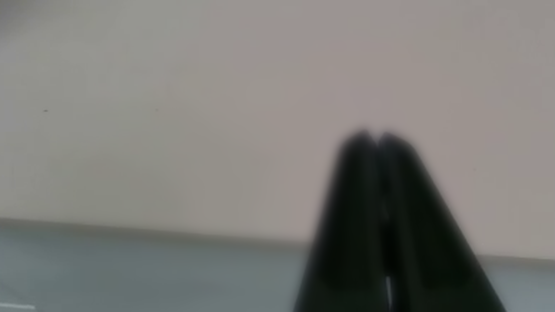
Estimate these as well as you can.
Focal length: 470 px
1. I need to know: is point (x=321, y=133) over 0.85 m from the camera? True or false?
false
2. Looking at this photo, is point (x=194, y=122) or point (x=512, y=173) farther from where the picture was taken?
point (x=194, y=122)
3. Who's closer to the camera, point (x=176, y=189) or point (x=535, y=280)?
point (x=535, y=280)
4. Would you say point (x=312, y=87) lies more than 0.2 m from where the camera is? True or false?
true
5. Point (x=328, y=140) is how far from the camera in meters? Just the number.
0.347
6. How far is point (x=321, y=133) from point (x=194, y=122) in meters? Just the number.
0.101
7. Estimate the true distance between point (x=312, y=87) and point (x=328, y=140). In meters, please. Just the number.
0.060
